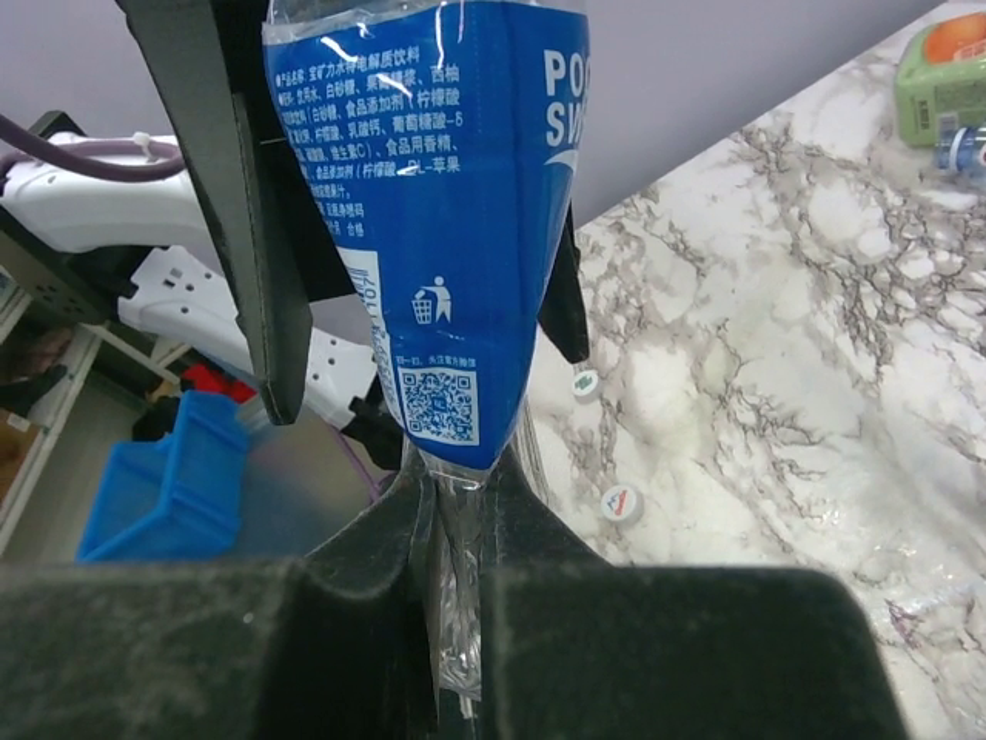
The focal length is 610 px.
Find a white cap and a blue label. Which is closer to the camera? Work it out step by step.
White cap: at (621, 504), depth ≈ 47.8 cm
Blue label: at (433, 122), depth ≈ 7.9 cm
Depths: 7.9 < 47.8
Answer: blue label
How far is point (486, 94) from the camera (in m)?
0.078
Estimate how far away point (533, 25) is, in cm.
7.8
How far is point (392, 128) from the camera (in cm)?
8.0
